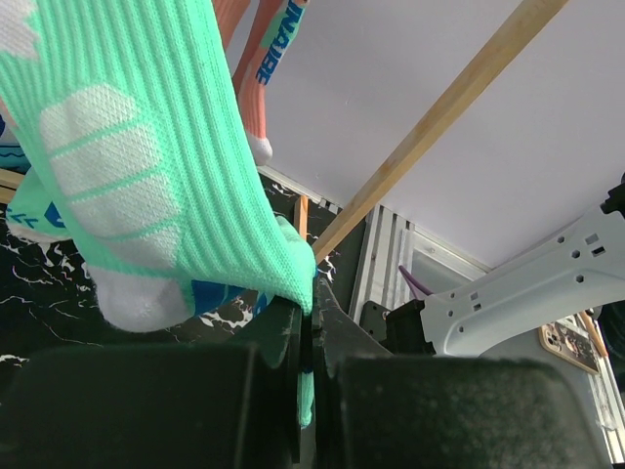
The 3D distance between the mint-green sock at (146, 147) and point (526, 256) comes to 316 millimeters.
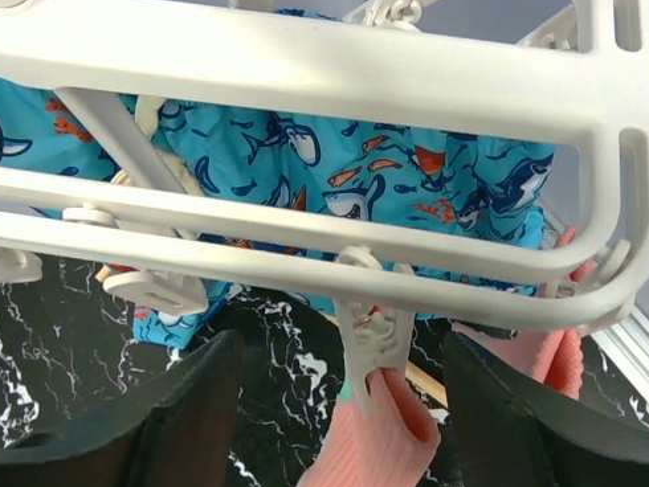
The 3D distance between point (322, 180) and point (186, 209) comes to 207 millimeters.
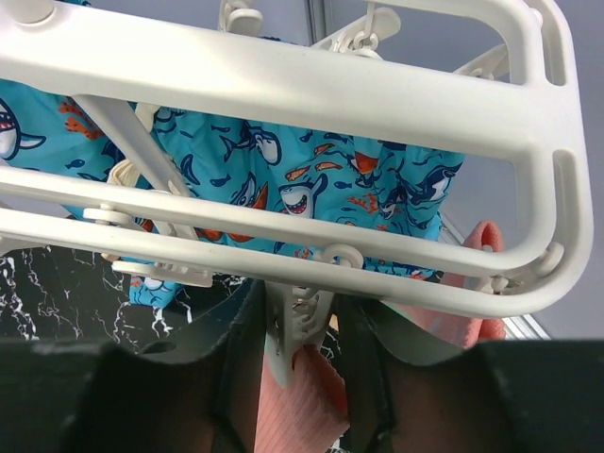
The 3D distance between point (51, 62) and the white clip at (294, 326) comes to 109 millimeters.
